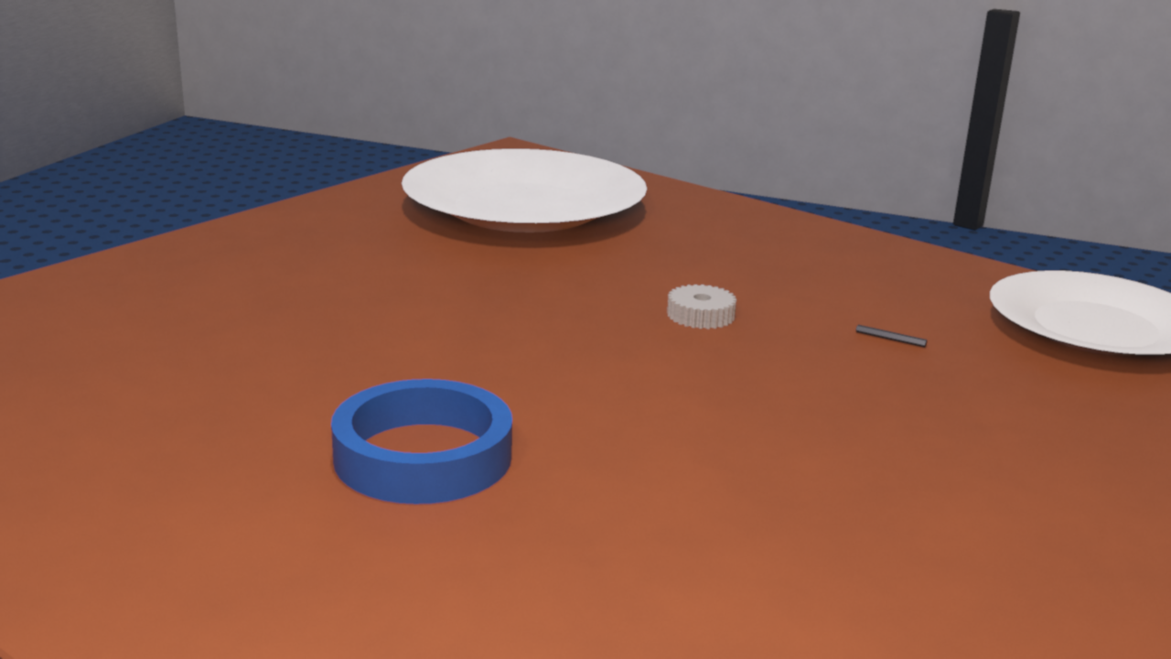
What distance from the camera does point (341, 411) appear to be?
69.1cm

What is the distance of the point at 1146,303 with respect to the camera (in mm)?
919

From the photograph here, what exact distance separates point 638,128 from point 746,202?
2305 mm

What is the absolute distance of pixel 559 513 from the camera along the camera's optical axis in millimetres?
649

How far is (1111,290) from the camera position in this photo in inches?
36.92

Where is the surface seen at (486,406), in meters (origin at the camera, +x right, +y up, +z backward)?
(-0.055, -0.043, -0.704)

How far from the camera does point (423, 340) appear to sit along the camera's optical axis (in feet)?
2.75

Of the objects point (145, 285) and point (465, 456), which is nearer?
point (465, 456)

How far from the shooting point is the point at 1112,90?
9.720 ft

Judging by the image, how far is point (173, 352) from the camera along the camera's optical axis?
0.81 metres

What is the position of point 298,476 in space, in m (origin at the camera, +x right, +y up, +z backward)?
(-0.153, -0.078, -0.673)

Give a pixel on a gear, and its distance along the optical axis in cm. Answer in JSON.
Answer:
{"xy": [702, 306], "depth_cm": 87.3}

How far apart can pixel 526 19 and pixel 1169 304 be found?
8.777ft

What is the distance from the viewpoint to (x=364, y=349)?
0.82m

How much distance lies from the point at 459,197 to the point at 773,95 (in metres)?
2.27

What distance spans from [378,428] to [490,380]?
94mm

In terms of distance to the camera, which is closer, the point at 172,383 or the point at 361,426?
the point at 361,426

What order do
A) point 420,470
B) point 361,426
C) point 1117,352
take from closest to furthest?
point 420,470 → point 361,426 → point 1117,352
